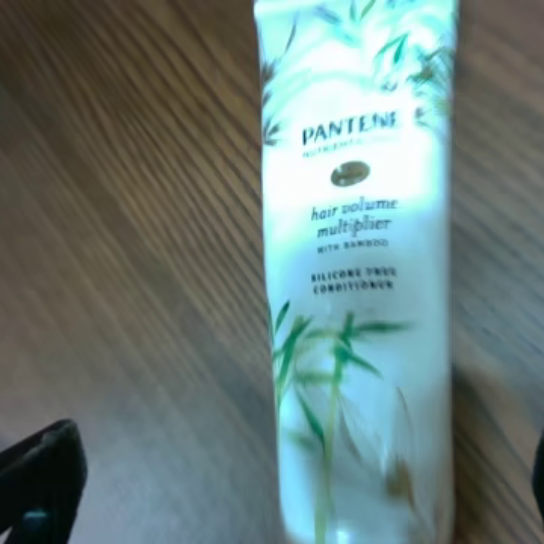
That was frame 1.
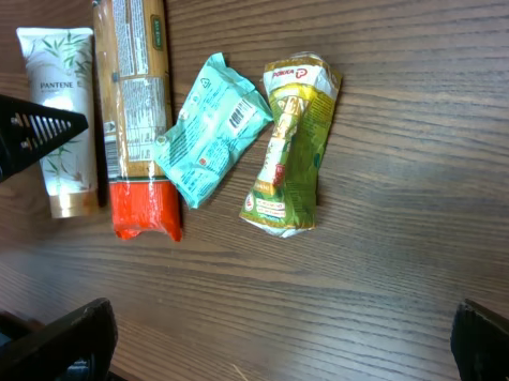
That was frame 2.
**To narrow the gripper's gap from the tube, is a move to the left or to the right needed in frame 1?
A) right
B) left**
A

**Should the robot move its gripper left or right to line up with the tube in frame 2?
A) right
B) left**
B

